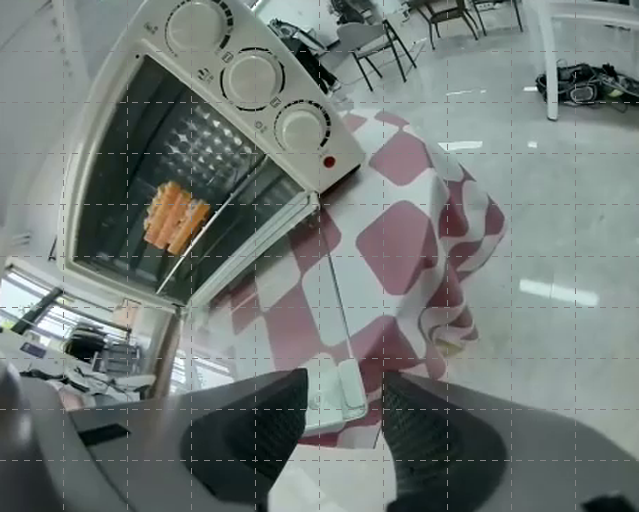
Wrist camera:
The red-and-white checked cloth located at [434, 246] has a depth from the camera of 16.2 centimetres.
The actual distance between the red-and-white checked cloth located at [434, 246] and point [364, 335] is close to 9.4 centimetres.
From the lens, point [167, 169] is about 23.3 centimetres away.
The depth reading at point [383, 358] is 15.8 centimetres.
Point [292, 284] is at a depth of 24.4 centimetres.
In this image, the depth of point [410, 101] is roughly 153.6 centimetres.
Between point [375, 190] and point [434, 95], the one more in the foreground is point [375, 190].
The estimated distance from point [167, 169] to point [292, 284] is 21.8 centimetres.
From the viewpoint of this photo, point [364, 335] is 16.0 centimetres away.
